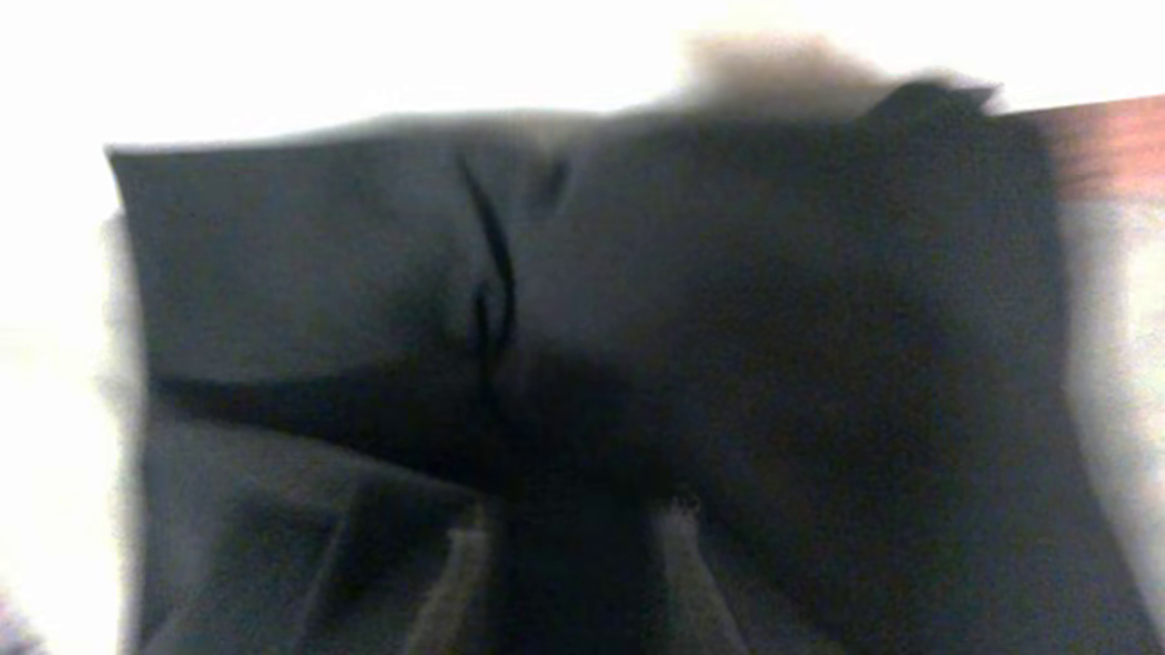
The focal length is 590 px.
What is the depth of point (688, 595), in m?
0.068
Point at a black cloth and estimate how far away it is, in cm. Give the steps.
Pixel: (718, 312)
Edge pixels: (150, 418), (1064, 366)
Span in pixels = √((1064 - 150)² + (418 - 366)²) = 915 px
True span ≈ 30.5 cm
Distance from the camera = focal length · true span / span in pixels = 590 · 30.5 / 915 = 19.7 cm
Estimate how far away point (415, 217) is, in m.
0.217
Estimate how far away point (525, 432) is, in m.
0.187
